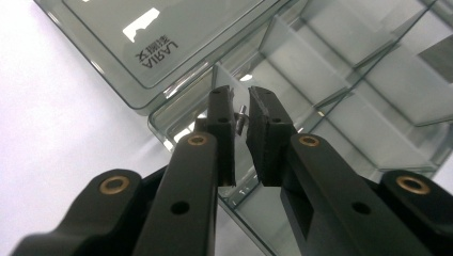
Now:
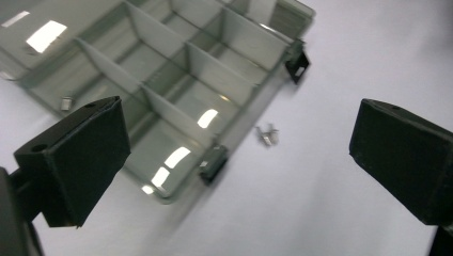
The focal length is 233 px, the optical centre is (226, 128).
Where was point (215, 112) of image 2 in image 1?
hidden
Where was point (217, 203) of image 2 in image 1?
out of view
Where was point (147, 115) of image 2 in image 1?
hidden
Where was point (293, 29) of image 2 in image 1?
out of view
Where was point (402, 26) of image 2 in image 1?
out of view
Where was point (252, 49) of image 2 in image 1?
[403, 93]
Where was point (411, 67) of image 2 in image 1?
out of view
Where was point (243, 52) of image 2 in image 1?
[383, 91]
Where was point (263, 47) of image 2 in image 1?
[426, 98]
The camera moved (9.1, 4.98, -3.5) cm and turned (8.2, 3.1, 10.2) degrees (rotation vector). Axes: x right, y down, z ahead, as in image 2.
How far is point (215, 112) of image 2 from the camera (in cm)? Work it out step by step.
Match in image 1: hidden, so can't triangulate
Depth by eye ≈ 20.1 cm
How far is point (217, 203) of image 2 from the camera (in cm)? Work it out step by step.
Match in image 1: out of view, so can't triangulate
Depth by eye ≈ 17.4 cm
